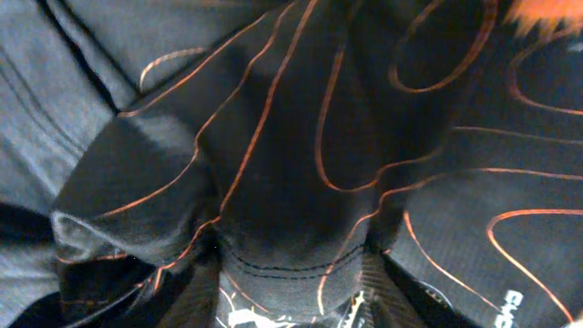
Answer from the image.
Guess how far the surface at (402, 79) is from the lens.
Options: 33 mm | 54 mm | 88 mm | 144 mm
=> 88 mm
Between the surface at (438, 284) and the surface at (57, 18), which is at greater depth?
Options: the surface at (57, 18) | the surface at (438, 284)
=> the surface at (438, 284)
camera to the surface at (307, 22) distance pls
Options: 144 mm | 82 mm
=> 82 mm
How far away from the viewer does the surface at (112, 27) sit?
Options: 196 mm | 45 mm | 407 mm | 94 mm
=> 94 mm
Quick one: depth of the surface at (265, 215)?
Options: 294 mm | 94 mm | 521 mm | 166 mm
=> 94 mm
What's the z-distance of the surface at (567, 235) from the camera?
Options: 150 mm | 102 mm | 219 mm
=> 102 mm
